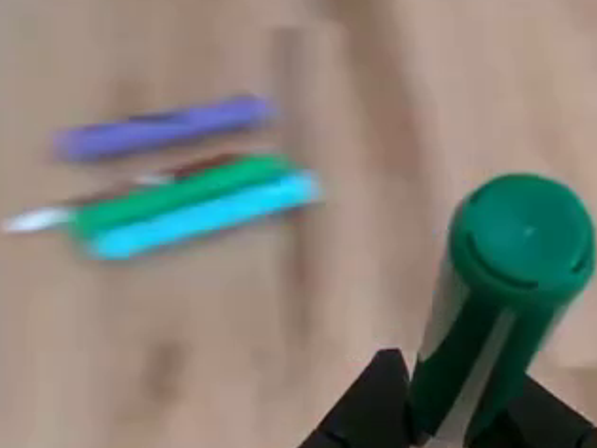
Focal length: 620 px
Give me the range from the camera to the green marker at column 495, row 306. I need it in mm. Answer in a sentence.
The range from the camera to the green marker at column 495, row 306 is 54 mm.
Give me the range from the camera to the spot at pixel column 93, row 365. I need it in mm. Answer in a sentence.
The range from the camera to the spot at pixel column 93, row 365 is 330 mm.
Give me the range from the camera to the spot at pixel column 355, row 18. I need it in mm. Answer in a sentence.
The range from the camera to the spot at pixel column 355, row 18 is 411 mm.
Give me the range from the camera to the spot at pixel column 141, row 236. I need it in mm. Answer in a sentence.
The range from the camera to the spot at pixel column 141, row 236 is 346 mm.
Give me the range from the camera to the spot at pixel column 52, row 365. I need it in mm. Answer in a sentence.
The range from the camera to the spot at pixel column 52, row 365 is 336 mm.
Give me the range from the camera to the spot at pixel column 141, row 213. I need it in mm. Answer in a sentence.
The range from the camera to the spot at pixel column 141, row 213 is 351 mm.
